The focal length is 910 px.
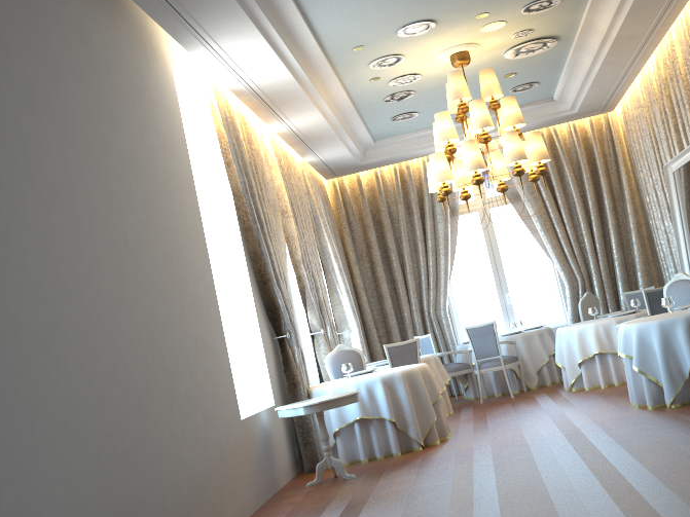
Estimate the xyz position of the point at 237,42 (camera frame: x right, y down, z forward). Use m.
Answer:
(-0.97, -1.94, 8.13)

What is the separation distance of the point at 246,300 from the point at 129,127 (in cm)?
313

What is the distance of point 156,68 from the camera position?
7773 millimetres

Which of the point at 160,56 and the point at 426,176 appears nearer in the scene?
the point at 160,56

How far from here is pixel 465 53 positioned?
1070cm

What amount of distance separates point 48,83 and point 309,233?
24.2ft

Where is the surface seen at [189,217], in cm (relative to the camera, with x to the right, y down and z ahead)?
(-133, -35, 777)

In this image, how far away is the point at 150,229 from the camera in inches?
263

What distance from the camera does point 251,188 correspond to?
32.0 ft

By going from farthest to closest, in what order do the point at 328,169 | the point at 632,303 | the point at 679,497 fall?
the point at 328,169
the point at 632,303
the point at 679,497

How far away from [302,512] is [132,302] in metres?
2.39

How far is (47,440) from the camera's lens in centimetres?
446

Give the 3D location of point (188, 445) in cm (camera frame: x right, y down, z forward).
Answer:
(-111, 133, 648)

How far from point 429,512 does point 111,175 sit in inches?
124

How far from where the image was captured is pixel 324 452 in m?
9.61

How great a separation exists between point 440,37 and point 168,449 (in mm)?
5971

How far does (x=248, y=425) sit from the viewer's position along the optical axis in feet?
26.8

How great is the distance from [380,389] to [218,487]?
2920mm

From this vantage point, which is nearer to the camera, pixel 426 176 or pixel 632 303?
pixel 632 303

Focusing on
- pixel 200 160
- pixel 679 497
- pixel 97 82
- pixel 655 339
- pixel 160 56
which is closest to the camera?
pixel 679 497

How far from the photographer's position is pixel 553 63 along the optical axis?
486 inches

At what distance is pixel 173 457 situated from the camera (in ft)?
20.1

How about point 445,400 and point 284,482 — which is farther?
point 445,400
